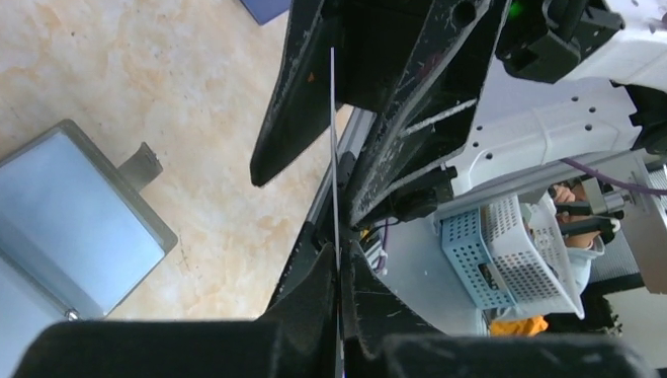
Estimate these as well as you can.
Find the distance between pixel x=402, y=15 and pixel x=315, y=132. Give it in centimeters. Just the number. 6.2
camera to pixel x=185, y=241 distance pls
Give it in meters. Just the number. 0.341
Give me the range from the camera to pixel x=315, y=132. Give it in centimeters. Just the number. 19.5
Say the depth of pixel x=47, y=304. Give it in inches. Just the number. 9.2
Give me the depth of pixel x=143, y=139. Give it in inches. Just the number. 13.3
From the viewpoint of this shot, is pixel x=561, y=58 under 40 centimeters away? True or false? True.
